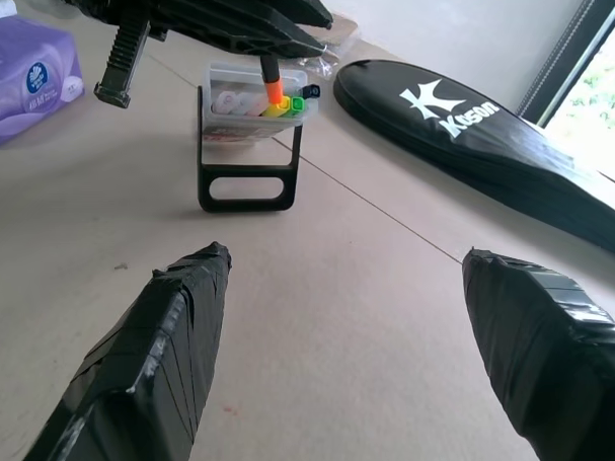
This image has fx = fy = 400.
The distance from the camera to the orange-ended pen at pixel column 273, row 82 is 24.9 centimetres.
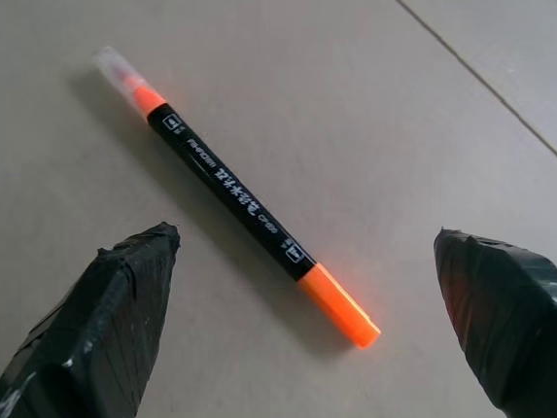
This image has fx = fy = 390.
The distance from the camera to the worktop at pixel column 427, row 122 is 17.2 centimetres.
